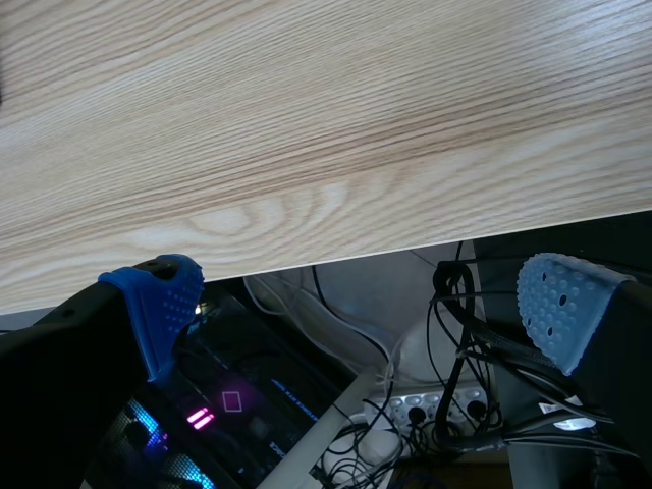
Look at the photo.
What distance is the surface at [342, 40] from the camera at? Roughly 17.1 cm.
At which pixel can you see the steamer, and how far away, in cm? Steamer not visible.
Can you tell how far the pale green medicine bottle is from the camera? Can't see any pale green medicine bottle.
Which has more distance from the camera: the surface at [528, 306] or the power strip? The power strip.
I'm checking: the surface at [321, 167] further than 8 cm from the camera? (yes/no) Yes.
